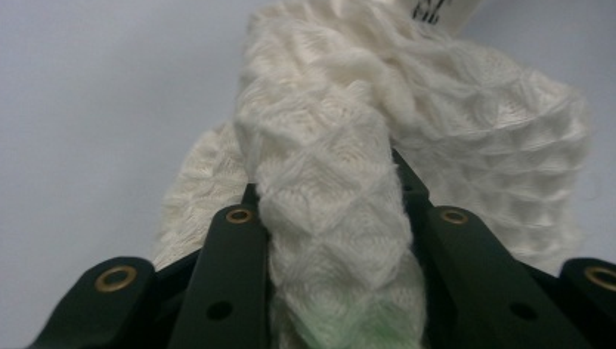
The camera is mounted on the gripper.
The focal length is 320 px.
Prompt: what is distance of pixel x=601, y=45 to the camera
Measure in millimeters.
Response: 161 millimeters

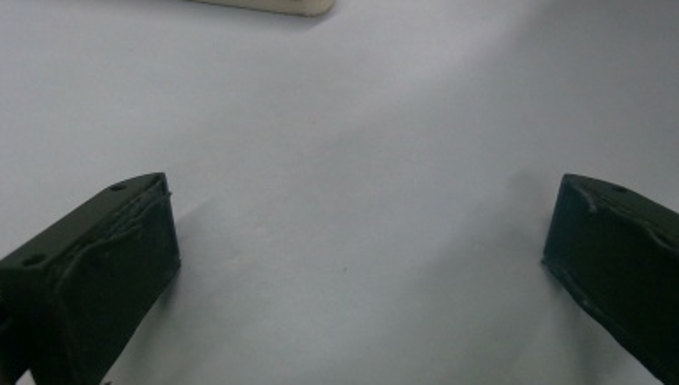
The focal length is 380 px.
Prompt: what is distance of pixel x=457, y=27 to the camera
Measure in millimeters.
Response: 127 millimeters

